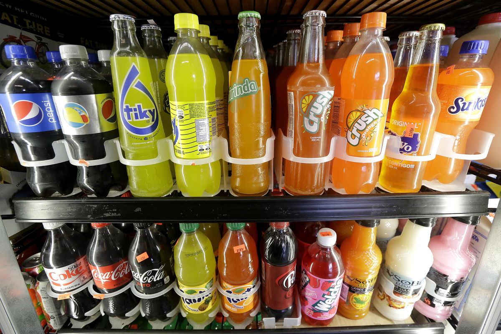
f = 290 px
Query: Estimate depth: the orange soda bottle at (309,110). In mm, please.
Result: 373 mm or so.
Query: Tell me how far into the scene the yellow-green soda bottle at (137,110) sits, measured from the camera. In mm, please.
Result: Close to 380 mm.
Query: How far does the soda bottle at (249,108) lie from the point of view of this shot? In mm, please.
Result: Roughly 383 mm.
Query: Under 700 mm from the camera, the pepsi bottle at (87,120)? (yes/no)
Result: yes
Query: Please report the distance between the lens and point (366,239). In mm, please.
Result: It's 481 mm away.
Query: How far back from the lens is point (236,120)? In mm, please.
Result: Estimated at 391 mm.
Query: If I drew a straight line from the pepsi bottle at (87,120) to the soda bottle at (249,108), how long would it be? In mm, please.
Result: Somewhere around 211 mm.
